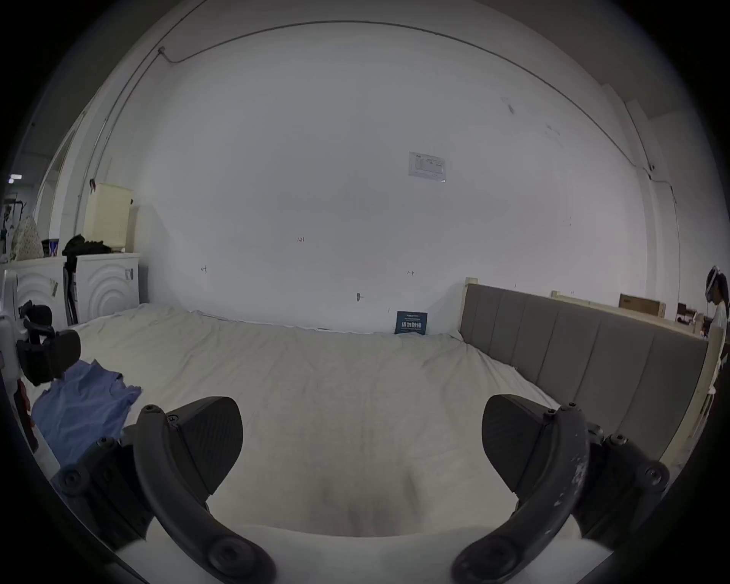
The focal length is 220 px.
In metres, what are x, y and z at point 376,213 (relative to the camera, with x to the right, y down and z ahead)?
(0.061, -0.425, 1.109)

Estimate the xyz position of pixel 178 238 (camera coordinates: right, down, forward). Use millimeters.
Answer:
(-1245, -360, 1050)

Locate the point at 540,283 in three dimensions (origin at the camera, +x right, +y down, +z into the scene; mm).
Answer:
(1242, -63, 1199)

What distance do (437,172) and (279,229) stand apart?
0.961 m

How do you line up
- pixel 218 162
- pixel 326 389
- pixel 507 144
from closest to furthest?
pixel 326 389 < pixel 218 162 < pixel 507 144

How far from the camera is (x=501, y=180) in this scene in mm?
1108

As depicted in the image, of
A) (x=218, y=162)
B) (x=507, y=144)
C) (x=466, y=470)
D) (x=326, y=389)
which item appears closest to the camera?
(x=466, y=470)

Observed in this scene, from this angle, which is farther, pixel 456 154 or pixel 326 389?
pixel 456 154

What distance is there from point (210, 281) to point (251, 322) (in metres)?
0.372

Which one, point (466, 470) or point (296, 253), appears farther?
point (296, 253)

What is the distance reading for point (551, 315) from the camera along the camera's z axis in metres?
0.483

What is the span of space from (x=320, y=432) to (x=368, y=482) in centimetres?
15.1

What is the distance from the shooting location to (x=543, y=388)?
0.443 meters

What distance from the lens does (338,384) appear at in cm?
56.5

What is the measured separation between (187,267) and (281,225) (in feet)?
2.364

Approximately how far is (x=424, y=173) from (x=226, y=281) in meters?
1.312

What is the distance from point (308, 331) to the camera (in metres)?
1.025

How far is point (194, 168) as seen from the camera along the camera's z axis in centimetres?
99.2

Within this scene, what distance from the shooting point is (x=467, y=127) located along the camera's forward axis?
1.052 m

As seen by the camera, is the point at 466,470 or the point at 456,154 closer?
the point at 466,470

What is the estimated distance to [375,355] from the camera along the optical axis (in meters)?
0.797

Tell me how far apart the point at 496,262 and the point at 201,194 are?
1.911 meters

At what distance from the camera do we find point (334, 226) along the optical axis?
110.5 cm
